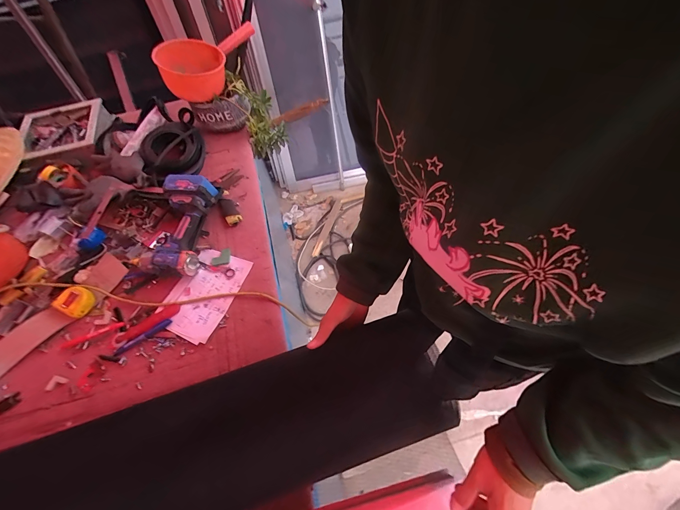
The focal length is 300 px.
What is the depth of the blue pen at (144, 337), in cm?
66.2
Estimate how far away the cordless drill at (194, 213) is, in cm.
75.7
